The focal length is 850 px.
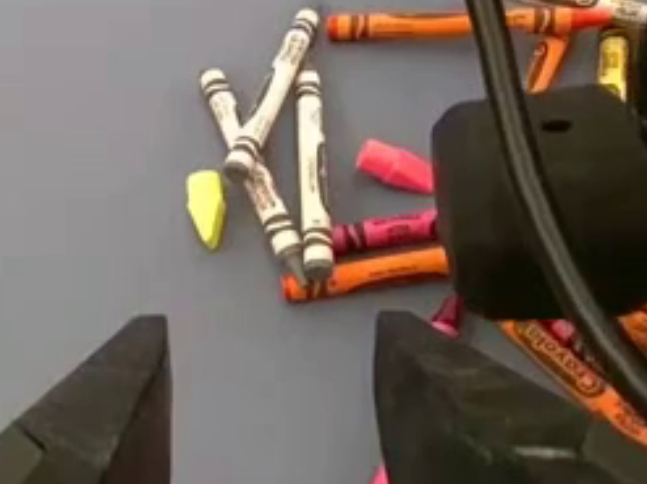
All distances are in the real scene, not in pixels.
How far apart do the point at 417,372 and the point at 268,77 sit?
214 millimetres

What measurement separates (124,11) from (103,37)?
0.048ft

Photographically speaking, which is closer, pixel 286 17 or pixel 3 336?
pixel 3 336

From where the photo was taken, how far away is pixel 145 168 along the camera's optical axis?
287mm

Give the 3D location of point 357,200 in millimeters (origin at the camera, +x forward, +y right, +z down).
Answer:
(281, 10, -14)

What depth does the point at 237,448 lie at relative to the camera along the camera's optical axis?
24.4 centimetres

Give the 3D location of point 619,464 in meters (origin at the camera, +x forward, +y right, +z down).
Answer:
(0.071, 0.023, 0.017)

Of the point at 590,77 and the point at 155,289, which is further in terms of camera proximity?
the point at 590,77

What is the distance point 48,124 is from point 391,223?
0.419ft

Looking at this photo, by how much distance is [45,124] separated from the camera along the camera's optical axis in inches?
11.68

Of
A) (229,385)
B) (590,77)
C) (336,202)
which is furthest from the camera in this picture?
(590,77)

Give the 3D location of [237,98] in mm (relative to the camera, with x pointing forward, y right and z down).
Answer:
(300, -31, -51)

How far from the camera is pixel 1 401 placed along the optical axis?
0.818 feet

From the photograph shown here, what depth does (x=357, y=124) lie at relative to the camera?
295 mm

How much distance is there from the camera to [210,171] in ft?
0.907

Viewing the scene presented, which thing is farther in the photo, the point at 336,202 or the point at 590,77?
the point at 590,77

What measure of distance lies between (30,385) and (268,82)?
0.416 feet

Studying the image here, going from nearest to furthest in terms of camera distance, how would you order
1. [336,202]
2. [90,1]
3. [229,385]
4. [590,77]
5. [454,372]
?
[454,372], [229,385], [336,202], [590,77], [90,1]

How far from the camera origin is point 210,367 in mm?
255

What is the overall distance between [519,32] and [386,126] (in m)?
0.060

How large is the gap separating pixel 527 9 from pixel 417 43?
3.8cm

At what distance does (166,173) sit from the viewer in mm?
286

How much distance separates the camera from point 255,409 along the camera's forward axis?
0.249 metres
